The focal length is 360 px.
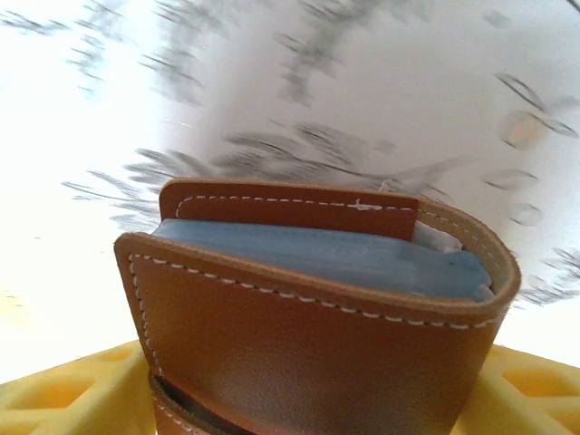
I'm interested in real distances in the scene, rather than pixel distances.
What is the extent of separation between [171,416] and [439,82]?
9.7 centimetres

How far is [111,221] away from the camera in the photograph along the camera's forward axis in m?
0.107

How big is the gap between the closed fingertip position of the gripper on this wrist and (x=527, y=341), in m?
0.075

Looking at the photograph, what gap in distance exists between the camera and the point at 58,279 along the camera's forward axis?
0.395 ft

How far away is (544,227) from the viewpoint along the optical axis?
0.305 feet

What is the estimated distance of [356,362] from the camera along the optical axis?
0.199ft

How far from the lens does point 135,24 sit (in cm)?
8.2

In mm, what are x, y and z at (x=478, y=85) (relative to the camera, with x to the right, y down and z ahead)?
(42, -30, 80)

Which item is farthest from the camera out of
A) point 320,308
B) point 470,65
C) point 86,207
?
point 86,207

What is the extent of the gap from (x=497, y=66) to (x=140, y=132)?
88mm

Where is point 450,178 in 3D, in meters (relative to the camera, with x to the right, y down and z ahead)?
(0.040, -0.010, 0.090)

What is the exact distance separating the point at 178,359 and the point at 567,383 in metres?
0.075

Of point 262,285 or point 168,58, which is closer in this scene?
point 262,285

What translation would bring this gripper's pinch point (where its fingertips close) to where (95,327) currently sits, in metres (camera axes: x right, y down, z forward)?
(-0.074, 0.005, 0.036)

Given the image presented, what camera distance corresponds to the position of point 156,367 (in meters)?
0.076

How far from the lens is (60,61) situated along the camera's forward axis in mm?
87

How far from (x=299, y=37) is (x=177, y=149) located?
0.138ft

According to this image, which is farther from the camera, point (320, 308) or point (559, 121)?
point (559, 121)

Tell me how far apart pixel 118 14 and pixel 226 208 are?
5.2cm

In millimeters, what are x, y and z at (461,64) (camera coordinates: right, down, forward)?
(38, -34, 78)

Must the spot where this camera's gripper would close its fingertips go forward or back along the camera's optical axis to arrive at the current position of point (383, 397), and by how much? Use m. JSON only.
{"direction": "back", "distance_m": 0.030}

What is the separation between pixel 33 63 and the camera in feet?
0.289

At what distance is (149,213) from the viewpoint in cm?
10.4

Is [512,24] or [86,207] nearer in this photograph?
[512,24]

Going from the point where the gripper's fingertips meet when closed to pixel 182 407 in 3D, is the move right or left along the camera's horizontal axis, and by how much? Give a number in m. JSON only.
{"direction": "left", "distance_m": 0.026}

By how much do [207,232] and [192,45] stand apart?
4.5 cm

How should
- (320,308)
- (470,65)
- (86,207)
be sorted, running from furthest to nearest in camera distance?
(86,207), (470,65), (320,308)
